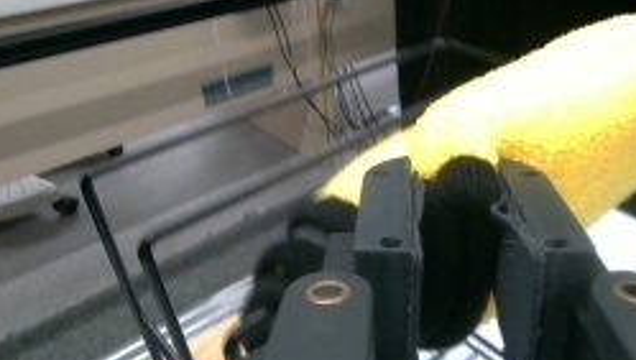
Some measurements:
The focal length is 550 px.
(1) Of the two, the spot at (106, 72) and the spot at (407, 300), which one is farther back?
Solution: The spot at (106, 72).
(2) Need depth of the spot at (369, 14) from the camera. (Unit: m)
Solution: Around 1.7 m.
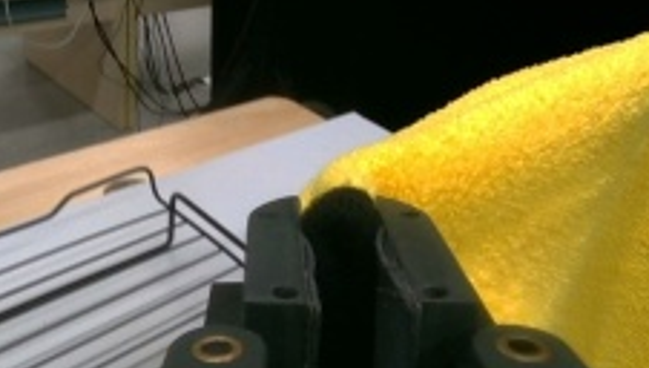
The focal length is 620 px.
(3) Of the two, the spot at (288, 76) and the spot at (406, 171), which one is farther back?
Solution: The spot at (288, 76).
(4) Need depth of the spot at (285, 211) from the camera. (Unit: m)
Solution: Around 0.1 m.
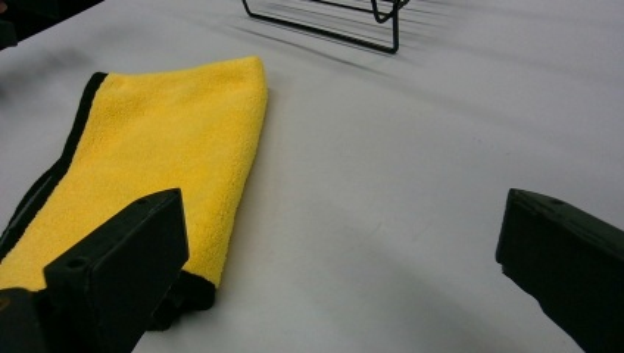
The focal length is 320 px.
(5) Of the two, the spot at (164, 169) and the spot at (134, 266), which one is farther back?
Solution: The spot at (164, 169).
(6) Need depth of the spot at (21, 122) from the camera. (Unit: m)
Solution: Around 0.3 m.
